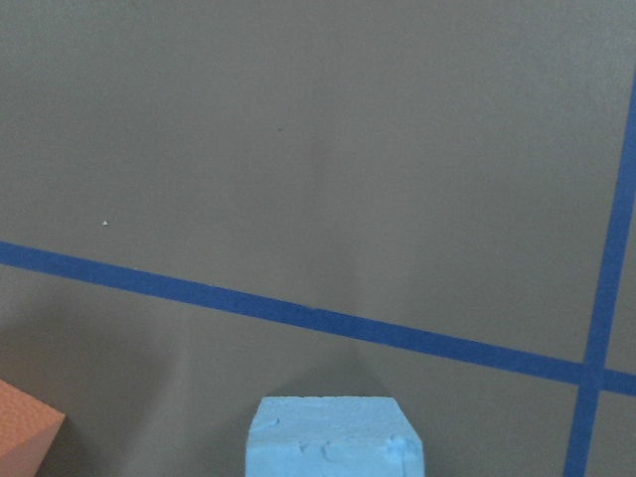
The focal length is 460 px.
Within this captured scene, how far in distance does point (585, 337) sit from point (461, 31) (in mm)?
151

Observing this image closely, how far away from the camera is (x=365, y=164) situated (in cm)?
21.1

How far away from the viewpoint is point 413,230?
0.210 m

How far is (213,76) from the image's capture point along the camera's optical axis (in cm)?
21.1

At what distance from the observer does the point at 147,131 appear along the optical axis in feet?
0.688

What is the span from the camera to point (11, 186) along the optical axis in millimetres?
208

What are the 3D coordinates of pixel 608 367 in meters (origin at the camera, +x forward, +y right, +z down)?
(0.208, 0.132, 0.058)

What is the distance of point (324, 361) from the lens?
0.207m

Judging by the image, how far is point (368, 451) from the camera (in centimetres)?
15.0

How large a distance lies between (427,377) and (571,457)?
0.244ft

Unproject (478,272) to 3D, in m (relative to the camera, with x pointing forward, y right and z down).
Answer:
(0.209, 0.073, 0.015)

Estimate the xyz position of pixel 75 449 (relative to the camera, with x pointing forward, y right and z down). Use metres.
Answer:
(0.203, -0.107, 0.092)

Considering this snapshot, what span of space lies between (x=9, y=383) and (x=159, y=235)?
0.305 feet

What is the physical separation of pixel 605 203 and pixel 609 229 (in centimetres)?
1.2

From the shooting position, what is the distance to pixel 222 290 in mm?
207

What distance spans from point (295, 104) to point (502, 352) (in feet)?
0.480

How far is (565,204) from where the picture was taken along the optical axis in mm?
211

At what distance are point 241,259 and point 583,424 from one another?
0.171 metres
